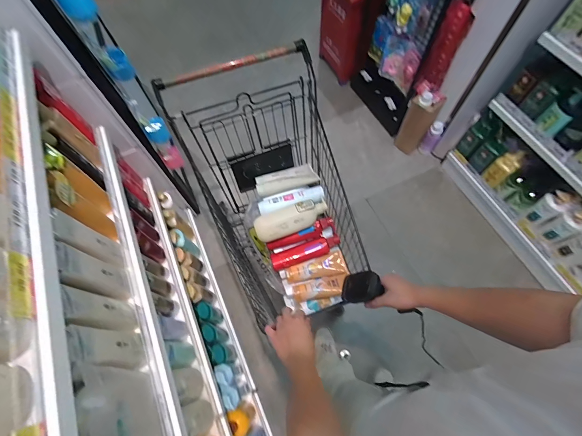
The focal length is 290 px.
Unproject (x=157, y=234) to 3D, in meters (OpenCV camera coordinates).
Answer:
(-0.481, 0.057, 1.034)

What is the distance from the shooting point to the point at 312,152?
3.458 ft

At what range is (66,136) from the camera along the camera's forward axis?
0.713m

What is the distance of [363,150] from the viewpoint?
1.754m

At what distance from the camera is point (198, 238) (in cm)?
147.1

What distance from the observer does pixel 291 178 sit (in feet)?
3.253

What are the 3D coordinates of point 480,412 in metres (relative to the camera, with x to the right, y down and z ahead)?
(0.164, 0.169, 0.250)

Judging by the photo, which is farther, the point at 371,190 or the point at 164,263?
the point at 371,190

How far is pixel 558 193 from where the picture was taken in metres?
1.202

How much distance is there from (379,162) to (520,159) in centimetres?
66.7

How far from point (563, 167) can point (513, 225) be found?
34.7 cm

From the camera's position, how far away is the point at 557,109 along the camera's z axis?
3.516ft

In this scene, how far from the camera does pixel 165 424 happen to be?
0.563 meters

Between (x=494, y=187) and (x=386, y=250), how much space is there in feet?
1.968

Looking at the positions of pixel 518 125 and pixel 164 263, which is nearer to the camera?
pixel 164 263

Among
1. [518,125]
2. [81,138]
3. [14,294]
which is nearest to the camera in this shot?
[14,294]

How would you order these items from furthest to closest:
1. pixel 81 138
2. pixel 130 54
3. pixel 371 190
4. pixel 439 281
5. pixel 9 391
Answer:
pixel 130 54, pixel 371 190, pixel 439 281, pixel 81 138, pixel 9 391

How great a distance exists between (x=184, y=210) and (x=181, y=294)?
0.578 m

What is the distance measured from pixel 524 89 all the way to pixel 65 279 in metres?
1.627

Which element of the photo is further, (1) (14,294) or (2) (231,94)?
(2) (231,94)

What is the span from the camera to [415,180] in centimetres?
171.1

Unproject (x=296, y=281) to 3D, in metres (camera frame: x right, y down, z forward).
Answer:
(0.018, 0.200, 0.904)

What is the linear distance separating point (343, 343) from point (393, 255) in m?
0.563
